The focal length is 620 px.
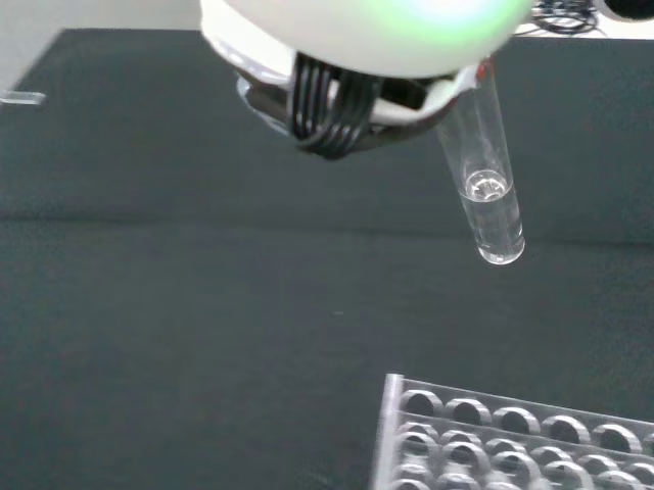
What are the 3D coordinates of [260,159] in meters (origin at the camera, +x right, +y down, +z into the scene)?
(-0.065, -0.080, 0.580)

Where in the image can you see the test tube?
[485, 184]

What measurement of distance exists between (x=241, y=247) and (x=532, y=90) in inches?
13.68

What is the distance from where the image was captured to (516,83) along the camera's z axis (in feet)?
2.127

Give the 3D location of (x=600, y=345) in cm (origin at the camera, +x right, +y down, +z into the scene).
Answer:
(18.2, 6.7, 42.5)

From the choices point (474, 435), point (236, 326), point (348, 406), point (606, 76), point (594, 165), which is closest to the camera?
point (474, 435)

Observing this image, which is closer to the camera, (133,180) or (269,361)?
(269,361)

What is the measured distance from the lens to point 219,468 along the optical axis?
0.376 m

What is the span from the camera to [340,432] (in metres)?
0.388

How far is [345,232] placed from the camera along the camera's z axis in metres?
0.509

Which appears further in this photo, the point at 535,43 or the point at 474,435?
the point at 535,43

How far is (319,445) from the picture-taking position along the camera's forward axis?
1.257 feet

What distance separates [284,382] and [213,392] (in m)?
0.047

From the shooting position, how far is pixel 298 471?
1.223 ft

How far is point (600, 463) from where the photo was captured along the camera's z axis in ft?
1.071

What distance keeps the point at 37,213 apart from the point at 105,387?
0.200m

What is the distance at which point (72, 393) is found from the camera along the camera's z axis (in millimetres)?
416

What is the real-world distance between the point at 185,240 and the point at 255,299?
9.0cm
